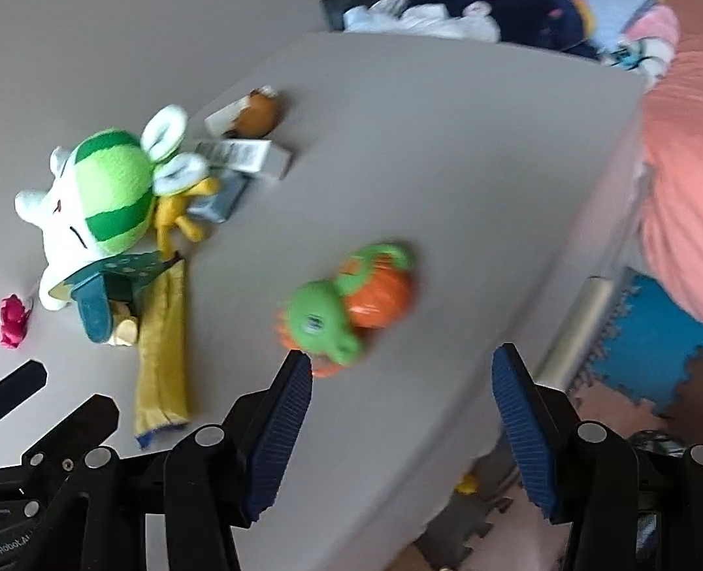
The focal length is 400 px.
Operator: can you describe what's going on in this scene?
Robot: a robot gripper is reaching over a grey tabletop with a bunch of toys and small items on it, mostly gathered on the left side. there's a pile of fabric past the far edge, and to the right you can see some pink cloth and foam mats on the floor.
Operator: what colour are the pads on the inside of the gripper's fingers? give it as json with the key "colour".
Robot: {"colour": "blue"}
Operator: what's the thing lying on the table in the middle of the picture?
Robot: it's a small toy that looks like a turtle.
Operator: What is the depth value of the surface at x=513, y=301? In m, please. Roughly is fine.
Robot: Roughly 0.19 m.
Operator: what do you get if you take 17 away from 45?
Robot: 45 minus 17 is 28.
